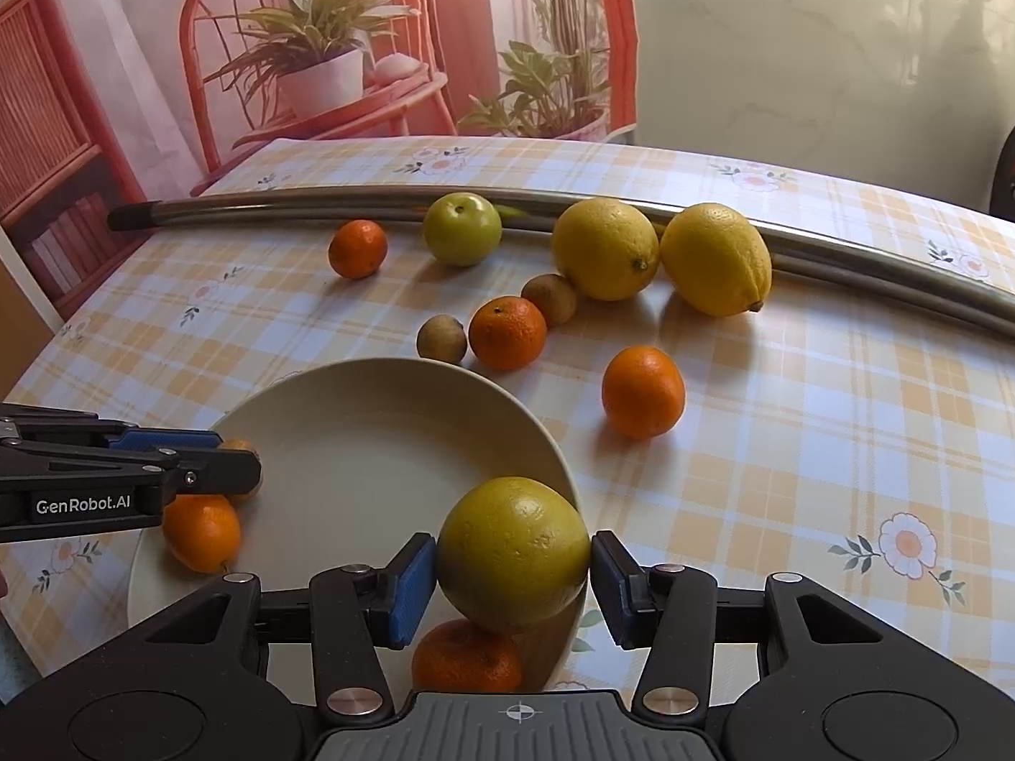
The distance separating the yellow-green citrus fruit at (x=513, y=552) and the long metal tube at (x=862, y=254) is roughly 27.4 centimetres.
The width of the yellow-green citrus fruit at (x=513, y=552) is 4.1 centimetres.
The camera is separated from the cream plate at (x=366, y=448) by 24.5 centimetres.
